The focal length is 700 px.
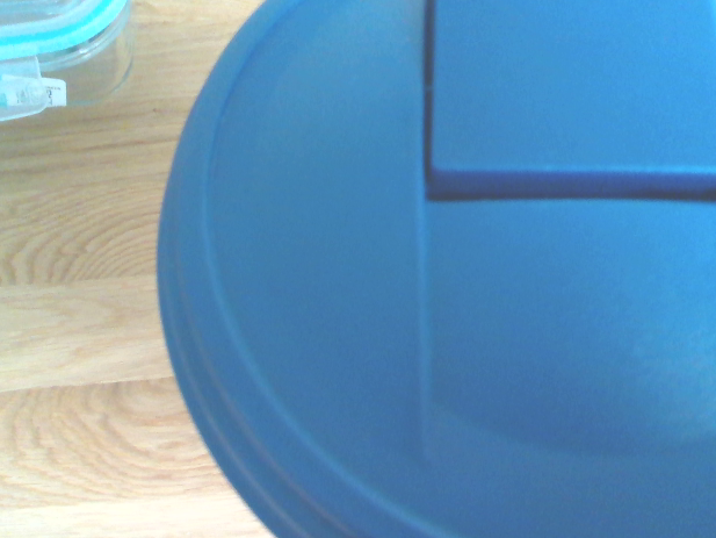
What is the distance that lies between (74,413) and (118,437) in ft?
0.08

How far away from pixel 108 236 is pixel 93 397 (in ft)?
0.28

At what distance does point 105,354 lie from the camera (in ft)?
1.12

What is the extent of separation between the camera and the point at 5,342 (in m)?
0.34

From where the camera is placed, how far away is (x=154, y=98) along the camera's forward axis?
15.93 inches

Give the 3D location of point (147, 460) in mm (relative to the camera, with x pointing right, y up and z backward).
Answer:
(-96, -88, -323)

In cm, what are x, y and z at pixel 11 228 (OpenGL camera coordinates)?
(-18.1, 2.1, -37.1)

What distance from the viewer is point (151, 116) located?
40.0cm

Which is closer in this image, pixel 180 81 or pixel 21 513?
pixel 21 513

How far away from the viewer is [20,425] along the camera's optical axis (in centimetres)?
32.9

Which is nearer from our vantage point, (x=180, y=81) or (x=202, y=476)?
(x=202, y=476)

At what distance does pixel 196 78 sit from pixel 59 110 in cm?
7.8

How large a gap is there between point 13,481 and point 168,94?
0.718 feet

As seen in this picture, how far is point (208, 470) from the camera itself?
32.2cm

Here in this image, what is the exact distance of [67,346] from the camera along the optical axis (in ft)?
1.13

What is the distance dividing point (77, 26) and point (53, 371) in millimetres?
169

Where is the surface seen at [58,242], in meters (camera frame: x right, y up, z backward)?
(-0.155, 0.014, -0.368)

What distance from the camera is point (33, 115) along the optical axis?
0.40m

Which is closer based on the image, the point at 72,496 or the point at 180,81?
the point at 72,496

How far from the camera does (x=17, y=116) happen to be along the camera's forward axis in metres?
0.37
